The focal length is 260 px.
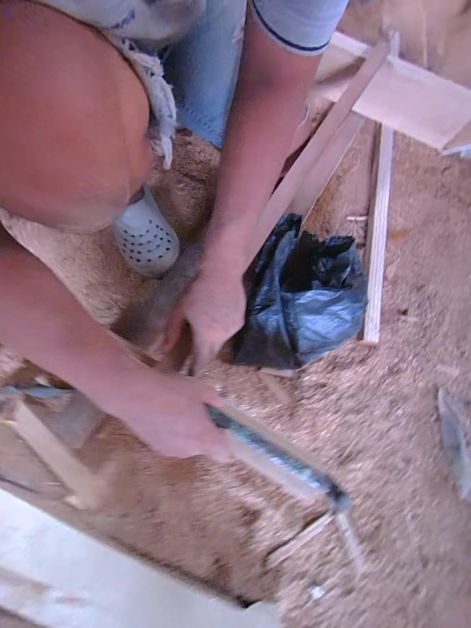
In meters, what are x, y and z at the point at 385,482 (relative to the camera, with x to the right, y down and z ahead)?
(0.283, 0.318, 0.487)

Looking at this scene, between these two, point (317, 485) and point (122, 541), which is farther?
point (122, 541)

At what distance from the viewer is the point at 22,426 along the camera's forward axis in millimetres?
494

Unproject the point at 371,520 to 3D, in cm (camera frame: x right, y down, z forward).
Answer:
(24.5, 37.3, 46.6)

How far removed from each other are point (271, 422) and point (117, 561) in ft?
1.083

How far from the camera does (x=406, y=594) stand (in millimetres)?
446

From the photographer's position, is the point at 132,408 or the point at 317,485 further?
the point at 317,485

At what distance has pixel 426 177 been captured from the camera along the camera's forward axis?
722mm

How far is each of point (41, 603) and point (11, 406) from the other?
12.44 inches

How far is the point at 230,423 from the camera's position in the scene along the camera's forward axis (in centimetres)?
35.5

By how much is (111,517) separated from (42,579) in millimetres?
105

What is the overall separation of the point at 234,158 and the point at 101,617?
662 millimetres

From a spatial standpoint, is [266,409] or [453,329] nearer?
[266,409]

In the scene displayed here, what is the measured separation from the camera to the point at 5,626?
0.383m

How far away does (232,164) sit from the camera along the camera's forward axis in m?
0.337

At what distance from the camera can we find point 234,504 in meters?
0.468

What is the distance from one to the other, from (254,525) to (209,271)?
0.446 meters

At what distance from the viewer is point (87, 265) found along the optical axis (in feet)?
1.949

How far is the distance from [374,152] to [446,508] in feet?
2.747

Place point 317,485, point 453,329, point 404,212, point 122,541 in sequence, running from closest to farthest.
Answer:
1. point 317,485
2. point 122,541
3. point 453,329
4. point 404,212

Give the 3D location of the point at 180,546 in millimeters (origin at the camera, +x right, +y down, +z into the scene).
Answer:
(-93, 394, 437)

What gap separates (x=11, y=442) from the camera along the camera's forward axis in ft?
1.576

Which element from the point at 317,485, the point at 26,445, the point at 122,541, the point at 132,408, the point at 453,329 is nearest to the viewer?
the point at 132,408
